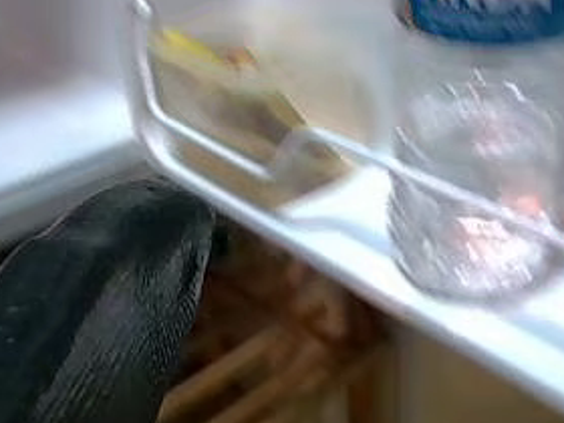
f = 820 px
<question>How far back from the lens is point x=556, y=224? A rough figure will do.</question>
<answer>27 centimeters.</answer>
<question>What's the camera's distance to point x=311, y=293? A rough figure will do.</question>
<answer>60 centimeters.</answer>
<question>point x=401, y=270 further from lens than point x=9, y=234</question>
<answer>No.</answer>
